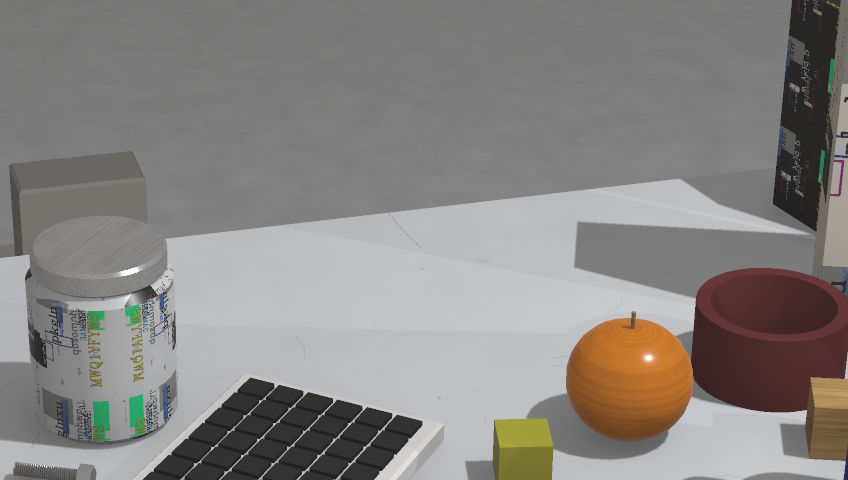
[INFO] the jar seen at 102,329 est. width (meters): 0.08
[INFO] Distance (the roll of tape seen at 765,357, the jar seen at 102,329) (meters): 0.38
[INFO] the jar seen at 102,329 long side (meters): 0.13
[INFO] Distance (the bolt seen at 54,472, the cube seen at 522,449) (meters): 0.26
